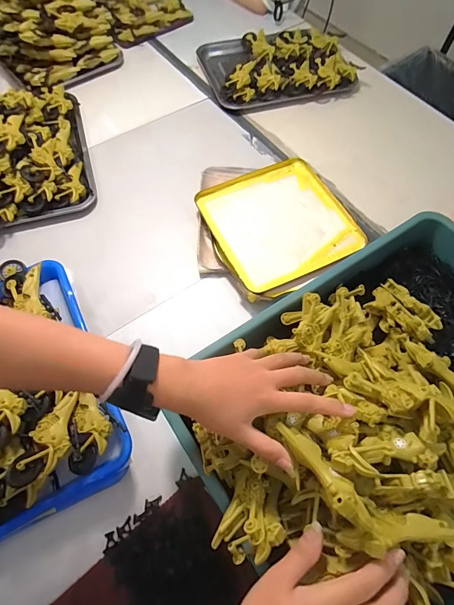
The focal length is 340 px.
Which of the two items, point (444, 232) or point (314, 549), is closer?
point (314, 549)

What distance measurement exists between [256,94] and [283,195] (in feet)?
0.989

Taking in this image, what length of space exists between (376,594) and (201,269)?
45.7 centimetres

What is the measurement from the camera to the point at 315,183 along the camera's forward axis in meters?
0.666

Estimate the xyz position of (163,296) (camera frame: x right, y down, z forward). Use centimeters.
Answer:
(-10.6, -1.0, 57.7)

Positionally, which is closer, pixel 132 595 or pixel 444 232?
pixel 132 595

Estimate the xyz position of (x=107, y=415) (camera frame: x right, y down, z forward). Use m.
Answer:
(-0.151, 0.143, 0.436)

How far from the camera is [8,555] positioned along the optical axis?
16.59 inches

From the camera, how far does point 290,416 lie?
0.343 metres

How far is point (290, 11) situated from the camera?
96.6 cm

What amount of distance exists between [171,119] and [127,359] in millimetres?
654

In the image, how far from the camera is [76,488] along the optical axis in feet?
1.337

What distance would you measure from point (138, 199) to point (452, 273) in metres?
0.567

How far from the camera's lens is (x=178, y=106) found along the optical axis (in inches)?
31.04

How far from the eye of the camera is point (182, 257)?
0.602m

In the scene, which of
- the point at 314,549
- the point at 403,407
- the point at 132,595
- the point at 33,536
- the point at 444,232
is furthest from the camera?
the point at 444,232

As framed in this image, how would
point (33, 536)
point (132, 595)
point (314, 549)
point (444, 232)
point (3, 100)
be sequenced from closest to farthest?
point (314, 549) < point (132, 595) < point (33, 536) < point (444, 232) < point (3, 100)

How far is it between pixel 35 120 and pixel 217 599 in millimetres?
830

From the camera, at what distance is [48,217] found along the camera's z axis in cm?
62.6

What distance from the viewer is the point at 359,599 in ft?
0.900

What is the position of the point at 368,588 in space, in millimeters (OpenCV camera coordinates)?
(114, 230, 276)

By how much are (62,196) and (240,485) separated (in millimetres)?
569

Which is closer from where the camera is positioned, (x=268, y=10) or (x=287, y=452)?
(x=287, y=452)
